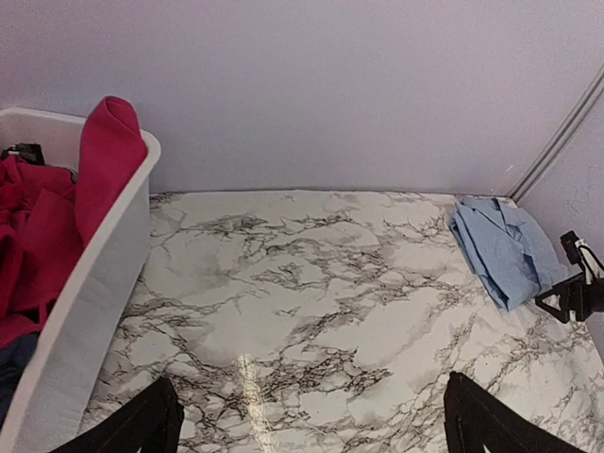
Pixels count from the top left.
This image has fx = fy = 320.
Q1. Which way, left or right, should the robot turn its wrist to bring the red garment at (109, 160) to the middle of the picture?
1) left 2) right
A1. 1)

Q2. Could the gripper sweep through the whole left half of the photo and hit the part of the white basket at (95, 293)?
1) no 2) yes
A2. 2)

